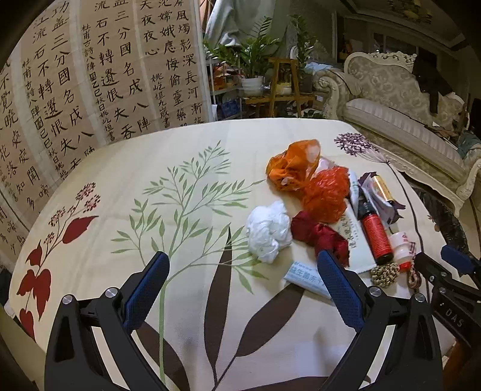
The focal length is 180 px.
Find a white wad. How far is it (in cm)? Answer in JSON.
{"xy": [268, 229], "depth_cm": 14.6}
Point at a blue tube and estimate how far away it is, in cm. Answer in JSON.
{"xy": [304, 280], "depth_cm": 13.7}
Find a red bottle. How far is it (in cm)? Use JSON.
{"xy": [376, 238], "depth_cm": 14.6}
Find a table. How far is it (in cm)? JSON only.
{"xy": [90, 168], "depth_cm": 33.6}
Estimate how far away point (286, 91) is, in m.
1.094
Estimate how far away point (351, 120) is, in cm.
125.4
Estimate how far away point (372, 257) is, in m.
0.143
